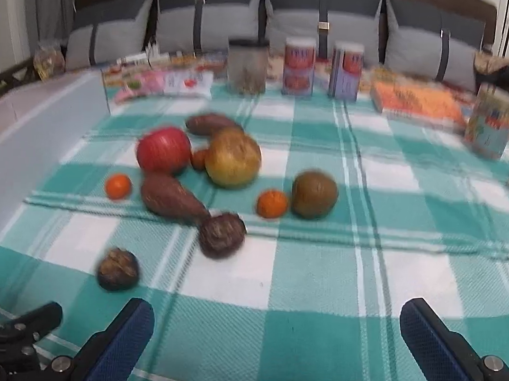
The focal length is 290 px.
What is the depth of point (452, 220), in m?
0.30
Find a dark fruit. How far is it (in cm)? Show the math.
Location: (222, 233)
Edge pixels: (199, 243), (245, 228)
Size in pixels = sqrt((245 - 199)^2 + (243 - 228)^2) = 48 px
Actual size: about 4.3 cm
Depth = focal length * actual size / size in pixels = 290 * 4.3 / 48 = 26.0 cm
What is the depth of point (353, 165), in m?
0.38
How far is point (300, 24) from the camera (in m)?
1.11
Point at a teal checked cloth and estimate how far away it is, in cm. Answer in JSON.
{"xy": [277, 363], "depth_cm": 18.7}
